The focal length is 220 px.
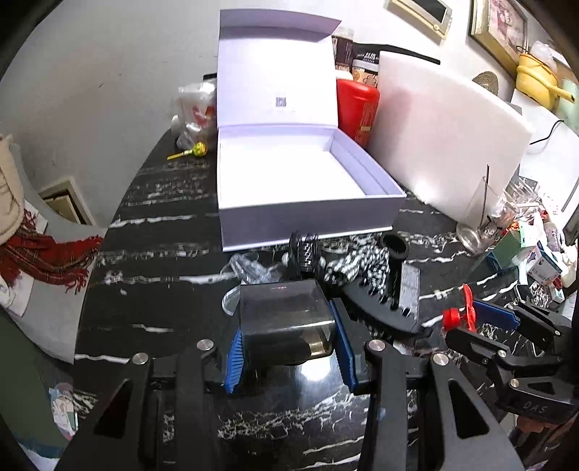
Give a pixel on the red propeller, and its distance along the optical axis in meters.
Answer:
(458, 319), 0.122 meters

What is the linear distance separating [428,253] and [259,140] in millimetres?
334

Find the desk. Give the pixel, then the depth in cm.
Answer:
(151, 289), 19.4 cm

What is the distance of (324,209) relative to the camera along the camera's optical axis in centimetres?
23.0

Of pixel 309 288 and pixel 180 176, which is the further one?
pixel 180 176

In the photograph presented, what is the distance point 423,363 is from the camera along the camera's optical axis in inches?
2.67

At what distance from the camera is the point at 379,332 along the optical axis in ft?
0.568

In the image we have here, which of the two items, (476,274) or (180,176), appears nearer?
(476,274)

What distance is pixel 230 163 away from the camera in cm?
35.4

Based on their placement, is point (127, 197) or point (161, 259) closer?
point (161, 259)

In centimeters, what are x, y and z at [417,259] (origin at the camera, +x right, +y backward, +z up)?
(17.0, -25.8, -2.0)

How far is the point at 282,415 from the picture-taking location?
137 millimetres

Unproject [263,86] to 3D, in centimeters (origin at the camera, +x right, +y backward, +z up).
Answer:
(-4.5, -31.8, 28.1)

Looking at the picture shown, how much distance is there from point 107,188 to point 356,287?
830mm

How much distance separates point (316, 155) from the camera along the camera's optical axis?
402 mm

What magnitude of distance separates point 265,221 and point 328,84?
12.81 inches

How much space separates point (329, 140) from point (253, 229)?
11.08 inches

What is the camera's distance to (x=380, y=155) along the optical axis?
1.353ft

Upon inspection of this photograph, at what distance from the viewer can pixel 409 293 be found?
201 millimetres
